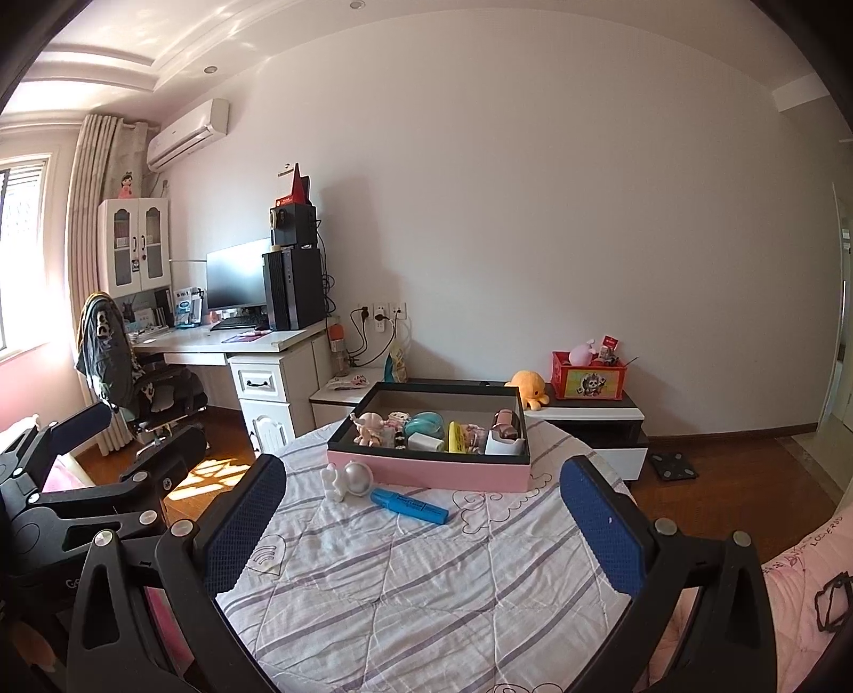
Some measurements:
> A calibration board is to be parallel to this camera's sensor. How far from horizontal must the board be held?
75°.
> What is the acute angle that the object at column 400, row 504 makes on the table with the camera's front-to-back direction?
68°.
